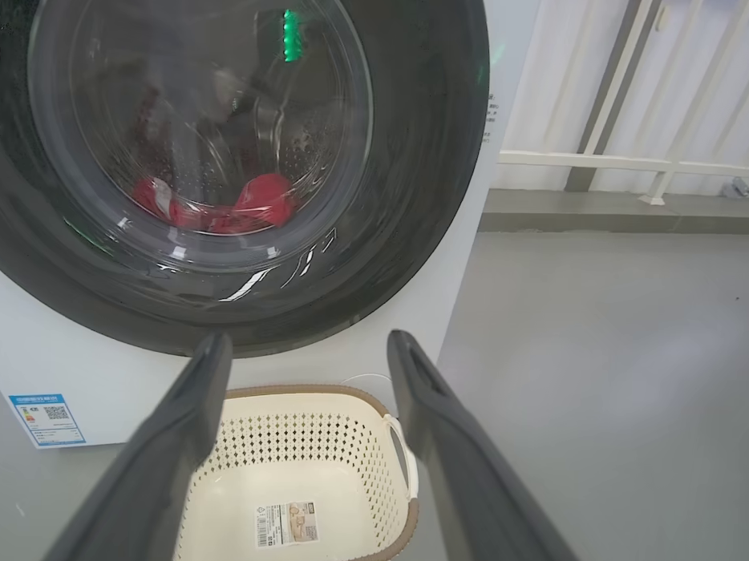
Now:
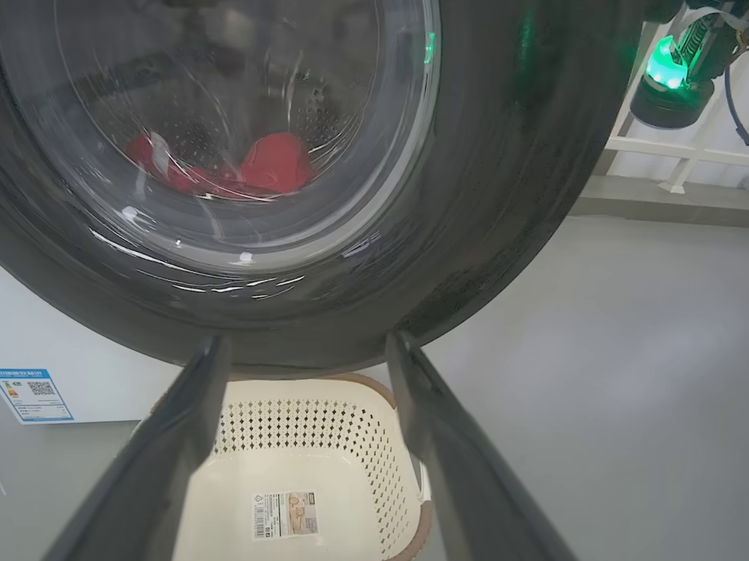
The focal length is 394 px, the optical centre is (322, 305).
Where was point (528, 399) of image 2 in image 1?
[517, 407]
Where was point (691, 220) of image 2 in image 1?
[673, 230]
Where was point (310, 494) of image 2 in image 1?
[310, 504]
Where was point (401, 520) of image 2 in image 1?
[393, 521]
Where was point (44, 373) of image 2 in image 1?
[59, 397]
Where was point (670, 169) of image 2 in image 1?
[649, 182]
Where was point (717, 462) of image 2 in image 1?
[704, 459]
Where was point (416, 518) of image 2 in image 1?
[405, 516]
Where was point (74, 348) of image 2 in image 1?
[87, 372]
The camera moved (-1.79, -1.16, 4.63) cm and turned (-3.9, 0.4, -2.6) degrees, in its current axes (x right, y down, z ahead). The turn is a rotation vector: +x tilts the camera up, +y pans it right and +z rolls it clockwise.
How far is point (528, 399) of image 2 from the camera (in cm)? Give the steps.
Same point in image 1: (517, 407)
Lens distortion: small
Without the rotation = (517, 407) rotated by (3.9, -0.4, 2.6) degrees = (506, 387)
Shift in x = 506 - 528 = -22 px
Pixels from centre = 506 - 322 = 184 px
Depth = (focal length × move right - pixels from centre × move ahead) / shift = (394 × (-1.79) - 184 × 4.63) / (-22) = (-705.26 - 851.92) / (-22) = -1557.18 / (-22) = 70.8 cm
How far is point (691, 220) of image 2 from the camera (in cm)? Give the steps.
Same point in image 1: (673, 230)
Lens distortion: too large to triangulate
Depth ≈ 143.5 cm
